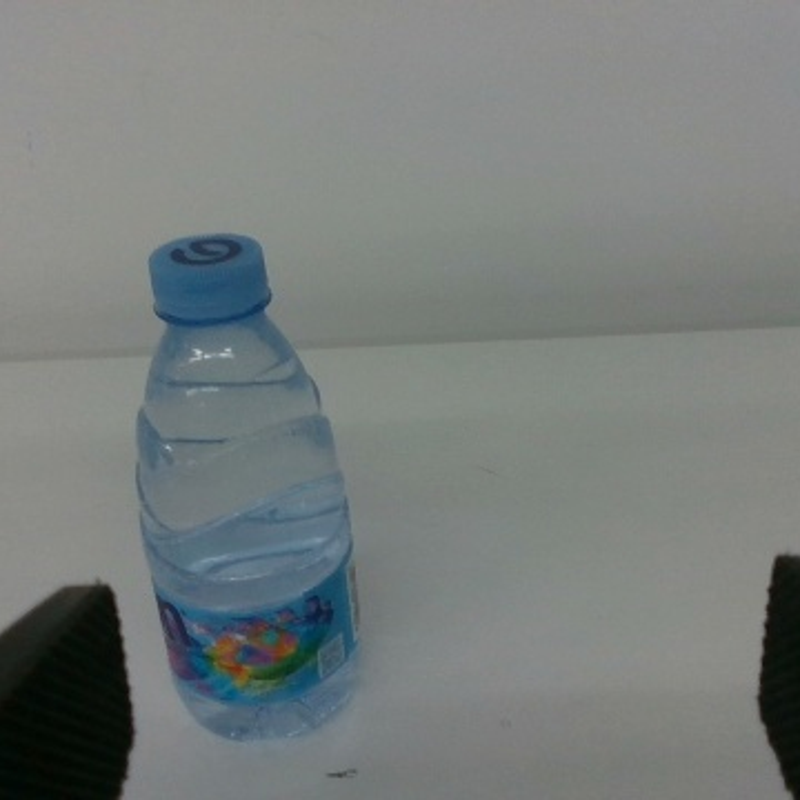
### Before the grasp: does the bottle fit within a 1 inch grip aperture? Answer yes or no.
No.

